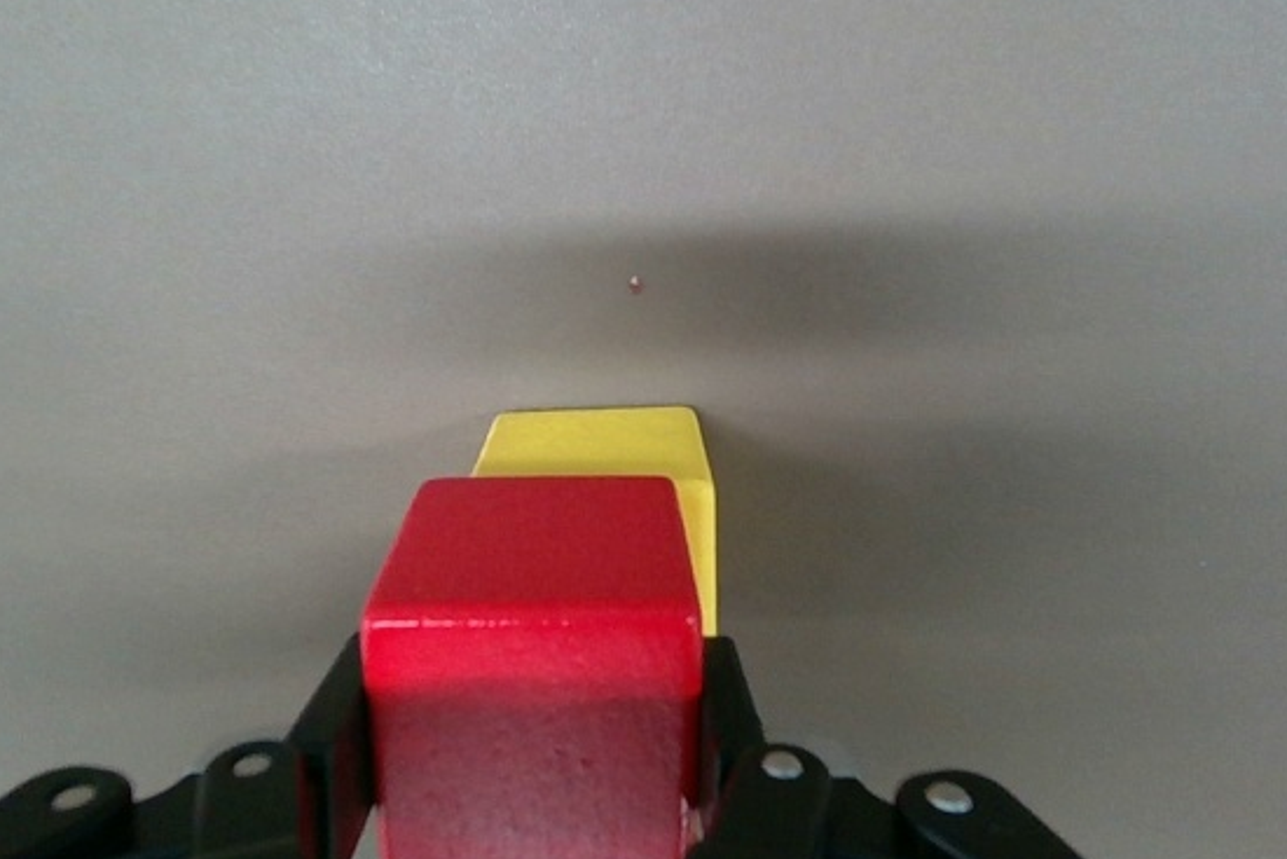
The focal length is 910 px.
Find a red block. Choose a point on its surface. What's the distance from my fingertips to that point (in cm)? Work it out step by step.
Where the fingertips would meet: pixel (540, 683), depth ≈ 16.4 cm
Red block: pixel (530, 623), depth ≈ 13.0 cm
Ahead = object depth - fingertip depth = 13.0 - 16.4 = -3.4 cm
Right of the fingertips ≈ 0.1 cm
Down from the fingertips ≈ -2.2 cm
Distance = sqrt(ahead^2 + right^2 + down^2) = sqrt((-3.4)^2 + 0.1^2 + (-2.2)^2) = 4.1 cm
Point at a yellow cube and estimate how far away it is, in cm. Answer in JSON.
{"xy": [555, 441], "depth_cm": 20.2}
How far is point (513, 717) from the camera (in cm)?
13.3
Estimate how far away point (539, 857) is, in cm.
13.8
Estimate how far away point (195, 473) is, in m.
0.231
